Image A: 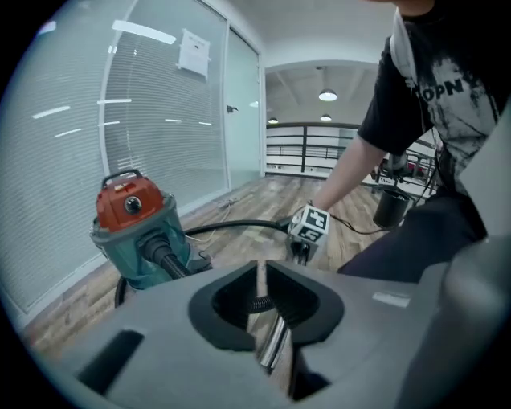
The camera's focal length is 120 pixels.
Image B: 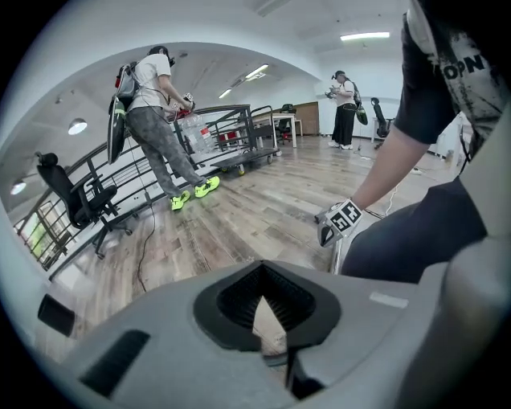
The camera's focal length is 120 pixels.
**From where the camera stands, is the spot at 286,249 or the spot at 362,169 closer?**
spot at 286,249

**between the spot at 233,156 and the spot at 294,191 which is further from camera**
spot at 233,156

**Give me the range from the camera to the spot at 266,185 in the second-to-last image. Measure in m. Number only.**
1.60

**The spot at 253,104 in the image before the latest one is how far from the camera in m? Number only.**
1.49

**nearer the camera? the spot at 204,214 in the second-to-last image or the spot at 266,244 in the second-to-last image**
spot at 266,244 in the second-to-last image

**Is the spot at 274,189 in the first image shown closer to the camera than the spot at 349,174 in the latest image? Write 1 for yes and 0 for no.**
0

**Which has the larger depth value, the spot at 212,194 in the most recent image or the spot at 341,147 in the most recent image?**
spot at 341,147 in the most recent image

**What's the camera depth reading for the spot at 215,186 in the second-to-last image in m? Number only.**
1.23

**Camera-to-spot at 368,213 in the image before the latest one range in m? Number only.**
0.81

